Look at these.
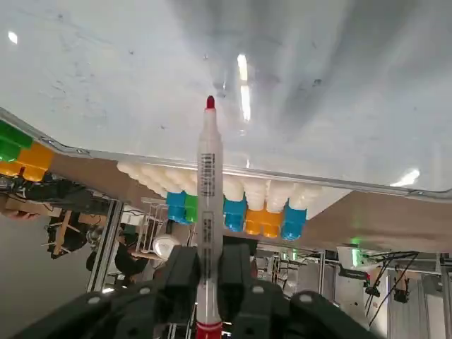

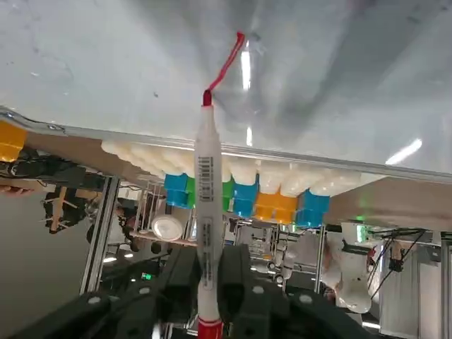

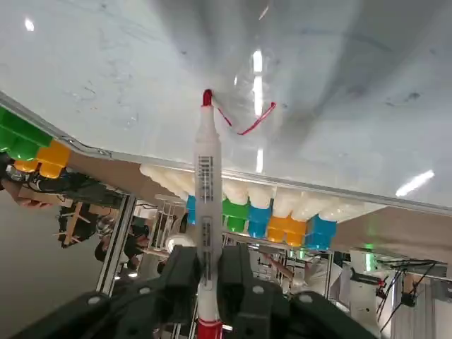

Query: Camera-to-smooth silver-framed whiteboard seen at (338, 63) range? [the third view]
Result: 105 mm
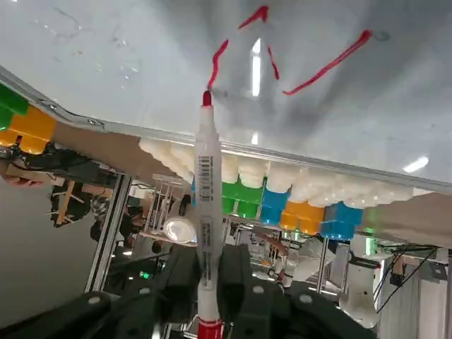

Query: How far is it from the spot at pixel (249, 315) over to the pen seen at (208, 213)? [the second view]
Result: 50 mm
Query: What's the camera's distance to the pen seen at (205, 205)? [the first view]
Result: 125 mm
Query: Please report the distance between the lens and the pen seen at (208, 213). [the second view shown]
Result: 125 mm
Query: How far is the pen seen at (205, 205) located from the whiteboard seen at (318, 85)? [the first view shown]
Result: 87 mm
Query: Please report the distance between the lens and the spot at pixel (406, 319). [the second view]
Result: 4768 mm
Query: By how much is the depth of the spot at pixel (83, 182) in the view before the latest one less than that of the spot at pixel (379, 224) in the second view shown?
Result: 316 mm
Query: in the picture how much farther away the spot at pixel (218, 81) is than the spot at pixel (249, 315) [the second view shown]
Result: 46 mm
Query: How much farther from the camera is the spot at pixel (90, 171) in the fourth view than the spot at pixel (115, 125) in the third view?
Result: 577 mm
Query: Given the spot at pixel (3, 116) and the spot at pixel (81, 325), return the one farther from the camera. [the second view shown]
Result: the spot at pixel (3, 116)
